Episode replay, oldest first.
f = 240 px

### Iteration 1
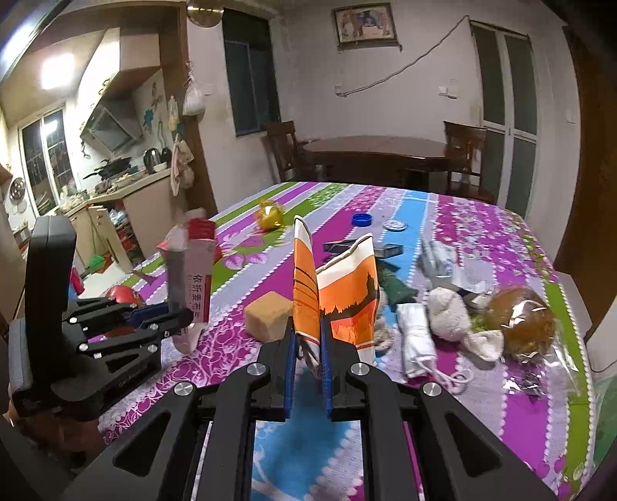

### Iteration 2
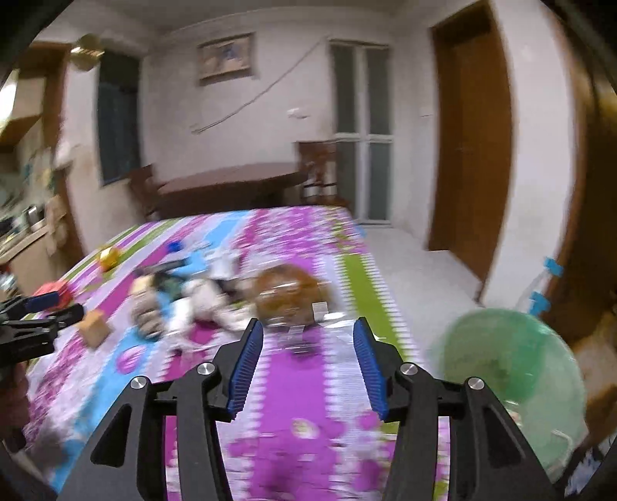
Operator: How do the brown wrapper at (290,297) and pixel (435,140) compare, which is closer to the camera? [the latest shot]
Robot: The brown wrapper at (290,297).
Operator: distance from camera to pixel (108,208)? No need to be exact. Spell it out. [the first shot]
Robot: One hundred twenty-four centimetres.
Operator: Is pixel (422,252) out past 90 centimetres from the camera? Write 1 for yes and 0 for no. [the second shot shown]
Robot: 1
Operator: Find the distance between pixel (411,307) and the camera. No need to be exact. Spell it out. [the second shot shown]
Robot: One hundred thirty-eight centimetres.
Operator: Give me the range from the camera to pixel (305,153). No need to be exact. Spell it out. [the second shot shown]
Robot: Two hundred twelve centimetres.
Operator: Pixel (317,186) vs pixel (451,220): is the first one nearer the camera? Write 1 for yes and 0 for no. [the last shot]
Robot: 0
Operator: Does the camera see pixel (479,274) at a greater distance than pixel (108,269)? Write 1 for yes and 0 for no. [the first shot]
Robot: 0
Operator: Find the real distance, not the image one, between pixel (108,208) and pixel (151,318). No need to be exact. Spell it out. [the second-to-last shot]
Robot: One hundred seventy-five centimetres.
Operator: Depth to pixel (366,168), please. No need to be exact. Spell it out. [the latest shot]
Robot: Two hundred thirty-seven centimetres.
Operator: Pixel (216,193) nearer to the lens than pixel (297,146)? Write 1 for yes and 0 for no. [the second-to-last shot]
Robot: 1
